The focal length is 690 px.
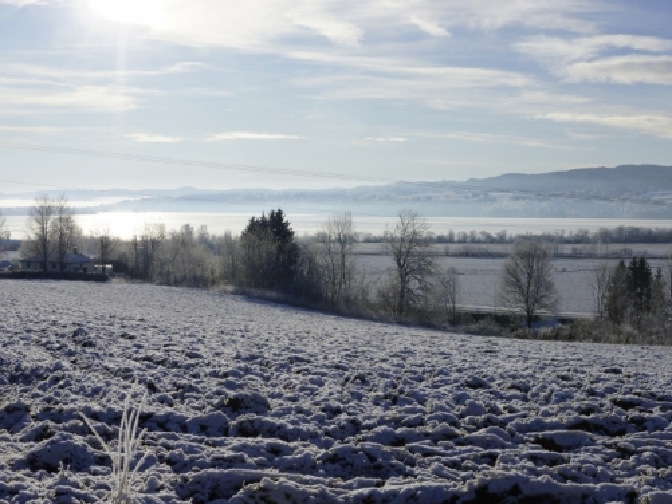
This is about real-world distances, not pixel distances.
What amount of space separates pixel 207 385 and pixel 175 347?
3.75 m

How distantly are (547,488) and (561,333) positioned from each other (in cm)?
3309

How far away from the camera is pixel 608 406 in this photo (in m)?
8.97

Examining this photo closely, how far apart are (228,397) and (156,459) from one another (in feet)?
7.32

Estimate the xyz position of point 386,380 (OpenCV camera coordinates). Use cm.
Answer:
(83, 201, 1090)

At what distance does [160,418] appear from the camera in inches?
360

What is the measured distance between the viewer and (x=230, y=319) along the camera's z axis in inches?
926

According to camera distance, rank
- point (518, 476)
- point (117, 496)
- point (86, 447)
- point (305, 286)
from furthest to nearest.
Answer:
1. point (305, 286)
2. point (86, 447)
3. point (518, 476)
4. point (117, 496)

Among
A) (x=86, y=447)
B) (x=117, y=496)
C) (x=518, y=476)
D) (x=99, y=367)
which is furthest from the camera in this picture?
(x=99, y=367)

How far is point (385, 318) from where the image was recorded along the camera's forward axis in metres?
44.2

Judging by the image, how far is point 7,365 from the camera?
509 inches

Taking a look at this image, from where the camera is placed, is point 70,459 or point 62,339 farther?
point 62,339

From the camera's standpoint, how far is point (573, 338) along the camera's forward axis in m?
34.8

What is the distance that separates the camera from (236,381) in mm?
10836

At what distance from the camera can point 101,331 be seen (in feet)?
54.2

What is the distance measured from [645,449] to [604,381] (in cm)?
310

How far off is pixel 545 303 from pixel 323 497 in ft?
185

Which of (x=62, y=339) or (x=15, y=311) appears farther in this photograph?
(x=15, y=311)

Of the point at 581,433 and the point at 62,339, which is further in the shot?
the point at 62,339

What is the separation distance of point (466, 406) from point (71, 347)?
8452 millimetres

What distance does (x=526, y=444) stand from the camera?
26.3 ft

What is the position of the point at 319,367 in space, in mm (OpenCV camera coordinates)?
(-231, 1980, 11993)

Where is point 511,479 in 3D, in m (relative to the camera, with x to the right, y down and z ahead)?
(1.75, 2.26, 6.77)
